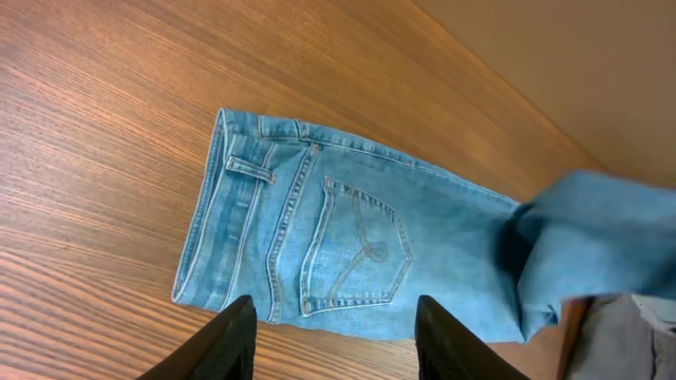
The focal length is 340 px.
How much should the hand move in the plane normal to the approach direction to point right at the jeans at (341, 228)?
3 mm right; 130 mm down.
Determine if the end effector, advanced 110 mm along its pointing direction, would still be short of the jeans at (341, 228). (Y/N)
Y.
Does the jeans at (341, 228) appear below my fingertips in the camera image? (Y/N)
N.
